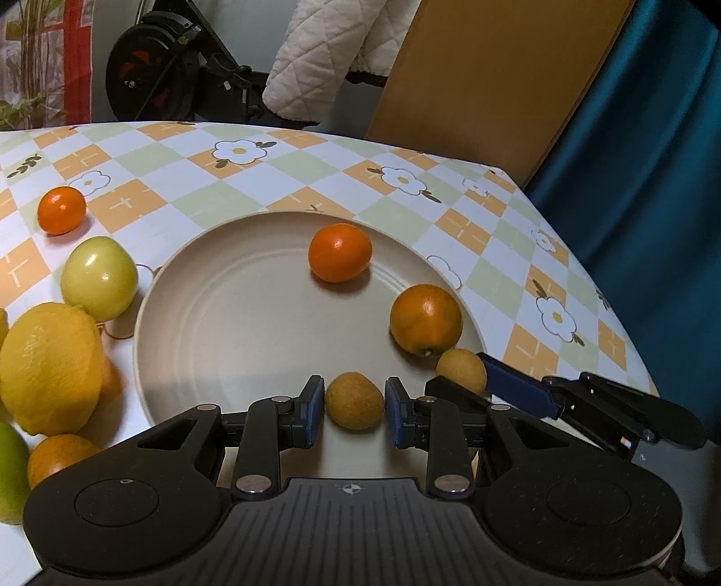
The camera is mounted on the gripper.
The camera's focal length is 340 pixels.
Question: If the robot turned its wrist camera as little as possible so that the wooden board at (x=486, y=82) just slipped out of view, would it turn right or left?
Answer: left

Question: In a 1x2 grid whose cells are indexed by decreasing x, which cell contains the wooden board at (x=486, y=82), column 1 or column 0?
Answer: column 0

